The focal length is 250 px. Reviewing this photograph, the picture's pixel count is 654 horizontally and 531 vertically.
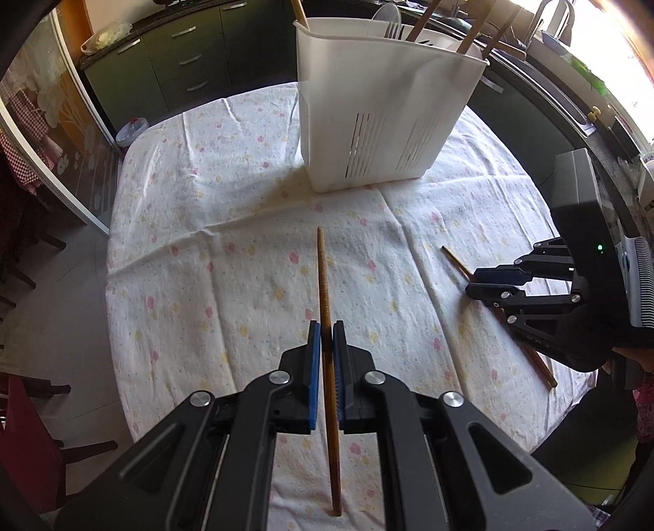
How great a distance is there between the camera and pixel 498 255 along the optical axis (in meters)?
0.231

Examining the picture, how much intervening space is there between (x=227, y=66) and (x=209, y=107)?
1.493 m

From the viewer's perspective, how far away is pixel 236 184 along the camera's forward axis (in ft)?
0.800

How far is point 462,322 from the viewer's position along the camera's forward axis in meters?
0.203

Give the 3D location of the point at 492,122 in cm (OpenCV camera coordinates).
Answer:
(43.2, -37.4, 45.9)

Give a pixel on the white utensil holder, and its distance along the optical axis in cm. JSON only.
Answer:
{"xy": [380, 122], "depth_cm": 16.9}

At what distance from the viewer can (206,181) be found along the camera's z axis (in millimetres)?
244

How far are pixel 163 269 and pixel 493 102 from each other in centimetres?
80.7

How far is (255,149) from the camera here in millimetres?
264

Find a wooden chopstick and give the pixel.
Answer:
(324, 277)

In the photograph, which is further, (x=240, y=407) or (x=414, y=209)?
(x=414, y=209)

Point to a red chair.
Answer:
(24,440)

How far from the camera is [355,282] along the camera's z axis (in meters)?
0.213

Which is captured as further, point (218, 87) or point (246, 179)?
point (218, 87)

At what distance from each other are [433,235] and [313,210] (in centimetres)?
12.0

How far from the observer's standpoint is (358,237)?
22.4 cm

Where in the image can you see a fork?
(392, 28)

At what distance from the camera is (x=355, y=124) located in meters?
0.166

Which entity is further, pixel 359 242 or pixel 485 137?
pixel 485 137

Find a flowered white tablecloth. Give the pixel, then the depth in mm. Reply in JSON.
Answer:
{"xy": [228, 253], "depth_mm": 215}

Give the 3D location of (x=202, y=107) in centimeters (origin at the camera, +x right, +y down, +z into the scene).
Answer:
(-19.0, -24.9, 29.8)

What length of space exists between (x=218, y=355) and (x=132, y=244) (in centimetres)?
15.7
